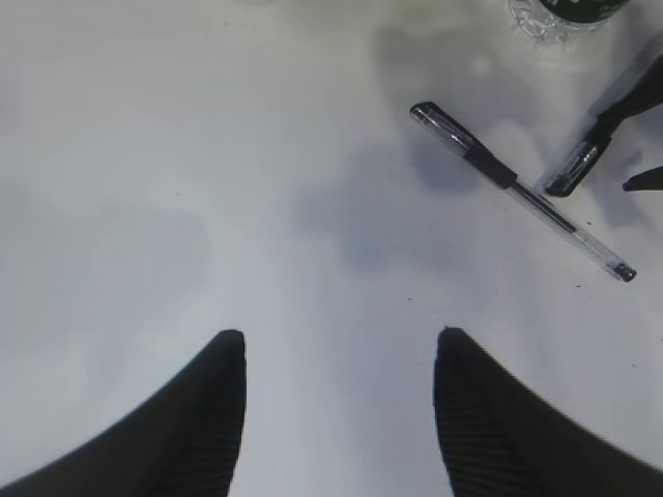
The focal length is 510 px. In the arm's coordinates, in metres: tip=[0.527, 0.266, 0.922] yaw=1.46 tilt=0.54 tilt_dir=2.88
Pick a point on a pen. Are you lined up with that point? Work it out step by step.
Pen: pixel (427, 113)
Where the gripper would land: (309, 339)
Gap right in the picture ~ 0.062 m
Gap up in the picture ~ 0.123 m
Picture right, in the arm's axes = (cos(yaw), sin(yaw)) = (cos(1.46), sin(1.46)) = (0.111, 0.994)
Picture up, in the arm's axes = (-sin(yaw), cos(yaw)) = (-0.994, 0.111)
Move = gap right * picture right + gap up * picture up = 0.062 * (0.111, 0.994) + 0.123 * (-0.994, 0.111) = (-0.115, 0.075) m
New position = tip + move = (0.527, 0.266) + (-0.115, 0.075) = (0.412, 0.341) m
Length of the move = sqrt((-0.115)**2 + 0.075**2) = 0.137 m
Lined up (within 0.02 m)? 0.137 >= 0.02, so no
